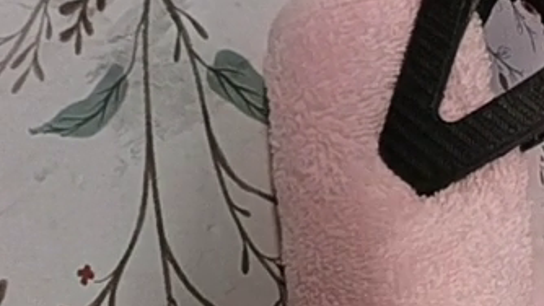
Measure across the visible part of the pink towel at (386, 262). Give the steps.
Real size ≈ 5.6 cm
Opposite edges: (287, 275), (532, 245)
Size in the image = √((532 - 287)² + (275 - 245)²) = 247 px
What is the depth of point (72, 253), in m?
0.11
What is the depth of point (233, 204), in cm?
14.0
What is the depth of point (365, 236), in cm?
11.2
